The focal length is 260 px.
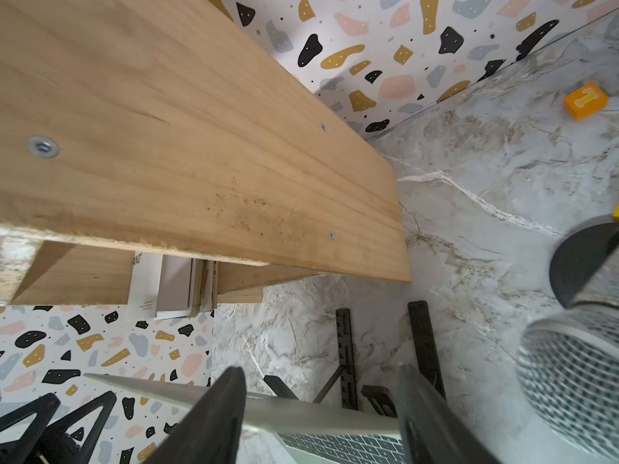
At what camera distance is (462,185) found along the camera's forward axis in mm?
386

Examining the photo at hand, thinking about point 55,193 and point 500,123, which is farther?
point 500,123

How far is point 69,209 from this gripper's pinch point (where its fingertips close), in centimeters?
13.3

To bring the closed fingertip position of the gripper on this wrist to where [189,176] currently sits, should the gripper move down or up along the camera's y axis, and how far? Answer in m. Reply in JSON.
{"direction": "up", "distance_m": 0.084}

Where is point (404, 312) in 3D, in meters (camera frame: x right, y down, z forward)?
(0.154, 0.121, 0.414)

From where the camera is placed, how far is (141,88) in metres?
0.161

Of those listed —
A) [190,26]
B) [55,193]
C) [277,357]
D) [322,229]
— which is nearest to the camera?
[55,193]

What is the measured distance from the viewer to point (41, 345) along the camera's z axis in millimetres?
588

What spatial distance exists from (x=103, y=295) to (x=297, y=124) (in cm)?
41.3

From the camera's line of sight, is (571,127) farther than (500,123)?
No

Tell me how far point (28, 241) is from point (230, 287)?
0.262 metres

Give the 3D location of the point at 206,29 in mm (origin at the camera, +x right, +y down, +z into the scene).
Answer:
(-82, -150, 210)

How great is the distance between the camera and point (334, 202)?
295 millimetres

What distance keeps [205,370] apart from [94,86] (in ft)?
2.756

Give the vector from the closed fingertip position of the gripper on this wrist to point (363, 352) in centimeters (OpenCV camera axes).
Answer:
(9.0, 14.5, 35.6)

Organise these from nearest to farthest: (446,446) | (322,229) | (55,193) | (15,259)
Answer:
1. (446,446)
2. (55,193)
3. (15,259)
4. (322,229)

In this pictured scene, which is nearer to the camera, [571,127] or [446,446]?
[446,446]

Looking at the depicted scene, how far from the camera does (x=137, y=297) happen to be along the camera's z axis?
0.419m

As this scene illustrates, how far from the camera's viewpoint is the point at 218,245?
177mm

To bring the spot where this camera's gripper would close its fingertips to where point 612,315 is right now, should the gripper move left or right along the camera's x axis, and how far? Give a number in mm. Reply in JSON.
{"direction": "right", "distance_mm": 118}

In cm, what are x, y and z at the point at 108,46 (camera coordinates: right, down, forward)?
(-11.3, -9.8, 15.3)

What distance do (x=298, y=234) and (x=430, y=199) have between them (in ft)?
0.910

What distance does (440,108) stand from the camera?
42.9 centimetres

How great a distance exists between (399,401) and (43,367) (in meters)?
0.803

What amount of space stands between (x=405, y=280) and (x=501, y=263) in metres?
0.128

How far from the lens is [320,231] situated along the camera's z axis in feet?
0.864

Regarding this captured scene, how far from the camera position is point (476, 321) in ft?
1.130
